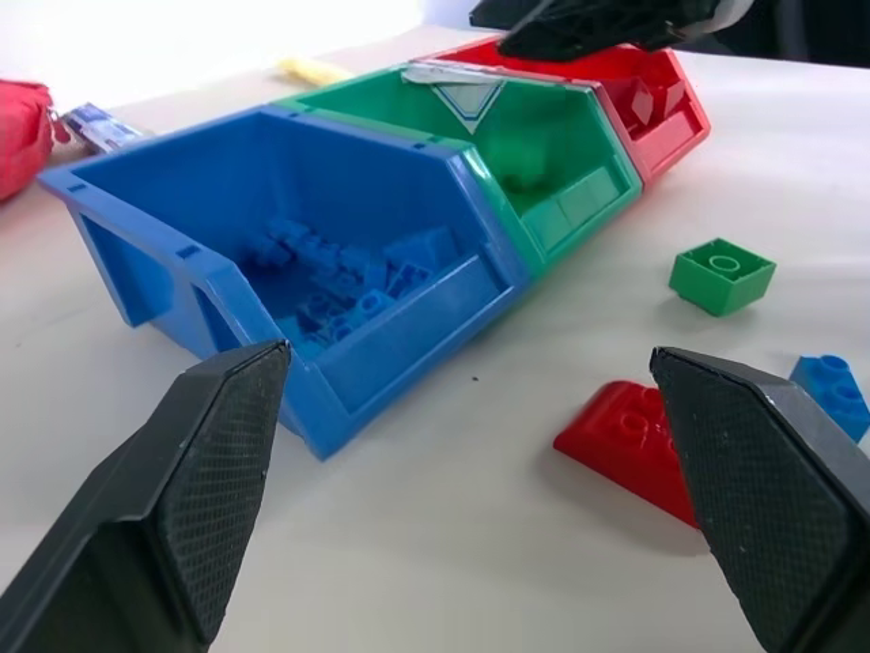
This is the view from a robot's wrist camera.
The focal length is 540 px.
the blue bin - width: 0.156 meters
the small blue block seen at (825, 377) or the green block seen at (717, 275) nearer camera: The small blue block
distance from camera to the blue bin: 0.289 meters
